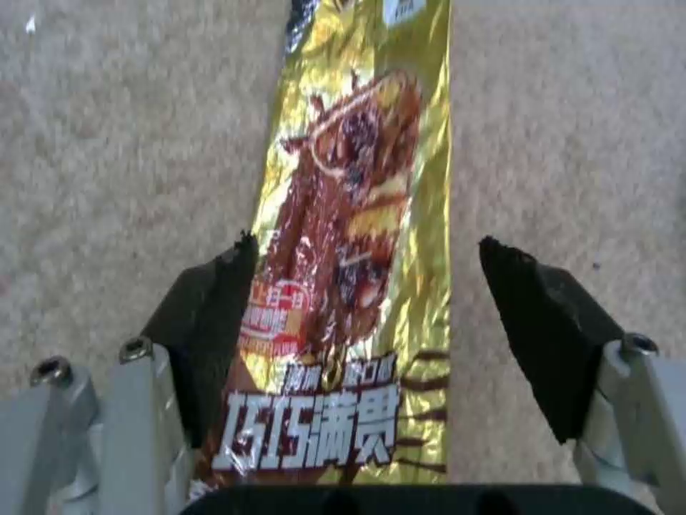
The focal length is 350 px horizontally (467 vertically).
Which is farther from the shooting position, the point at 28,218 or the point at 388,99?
the point at 388,99

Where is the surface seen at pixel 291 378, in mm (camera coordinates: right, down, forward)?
(-19, 33, 126)

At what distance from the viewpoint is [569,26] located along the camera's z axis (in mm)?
210

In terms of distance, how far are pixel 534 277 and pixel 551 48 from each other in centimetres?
15.4

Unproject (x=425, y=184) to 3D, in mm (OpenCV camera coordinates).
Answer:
(34, -23, 145)

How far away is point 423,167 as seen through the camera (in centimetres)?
14.7

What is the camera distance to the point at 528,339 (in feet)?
0.338

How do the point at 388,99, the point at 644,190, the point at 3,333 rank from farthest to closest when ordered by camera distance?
1. the point at 644,190
2. the point at 388,99
3. the point at 3,333

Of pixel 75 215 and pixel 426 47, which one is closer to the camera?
pixel 75 215

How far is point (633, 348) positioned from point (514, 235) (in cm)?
9.4

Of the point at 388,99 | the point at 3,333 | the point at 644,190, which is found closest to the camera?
the point at 3,333

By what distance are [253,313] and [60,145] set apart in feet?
0.269

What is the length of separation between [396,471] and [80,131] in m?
0.146

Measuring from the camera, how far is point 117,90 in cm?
13.2

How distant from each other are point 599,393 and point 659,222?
16.7 cm

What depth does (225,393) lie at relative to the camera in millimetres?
120

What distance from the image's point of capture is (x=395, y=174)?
14.6 centimetres

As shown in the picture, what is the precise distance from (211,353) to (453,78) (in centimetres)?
15.3

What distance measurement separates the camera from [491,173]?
0.558 feet

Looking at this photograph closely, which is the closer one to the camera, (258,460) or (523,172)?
(258,460)

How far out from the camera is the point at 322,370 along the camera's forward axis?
0.419 feet

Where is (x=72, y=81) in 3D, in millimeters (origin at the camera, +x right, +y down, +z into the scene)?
(-101, -50, 129)

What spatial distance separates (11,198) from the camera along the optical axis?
11.6 cm
